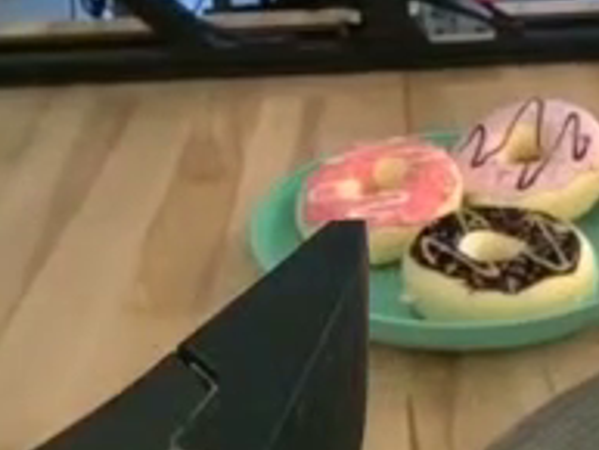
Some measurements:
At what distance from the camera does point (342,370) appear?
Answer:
8.5 centimeters
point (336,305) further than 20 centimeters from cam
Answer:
no
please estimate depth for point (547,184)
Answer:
48.0 centimeters
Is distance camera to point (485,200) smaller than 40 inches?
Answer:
yes
